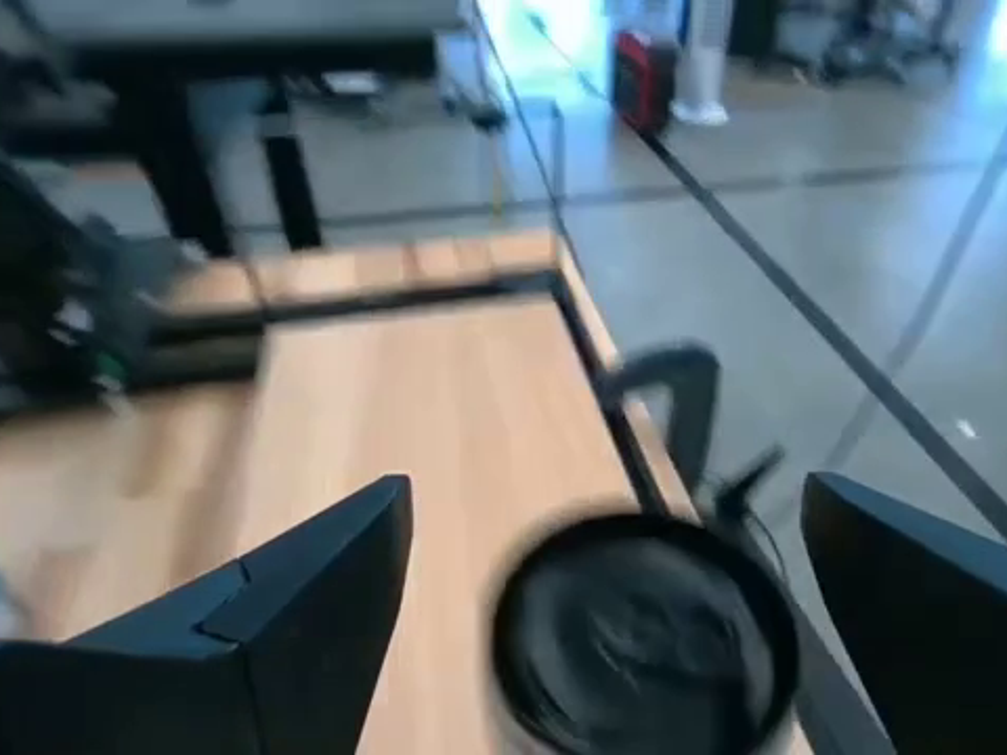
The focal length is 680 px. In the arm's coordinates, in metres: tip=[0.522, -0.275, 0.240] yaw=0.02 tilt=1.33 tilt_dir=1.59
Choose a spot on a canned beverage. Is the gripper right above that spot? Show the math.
Canned beverage: at (643, 621)
Where the gripper would land: (606, 606)
Gap right in the picture ≈ 0.006 m
Gap up in the picture ≈ -0.003 m
Picture right, in the arm's axes = (cos(yaw), sin(yaw)) = (cos(0.02), sin(0.02)) = (1.000, 0.020)
Picture up, in the arm's axes = (-sin(yaw), cos(yaw)) = (-0.020, 1.000)
Move = gap right · picture right + gap up · picture up = 0.006 · (1.000, 0.020) + (-0.003) · (-0.020, 1.000) = (0.006, -0.003) m
Target = tip + move = (0.522, -0.275) + (0.006, -0.003) = (0.528, -0.278) m
Distance to move = √(0.006² + (-0.003)²) = 0.007 m
Lined up (within 0.02 m)? 0.007 < 0.02, so yes
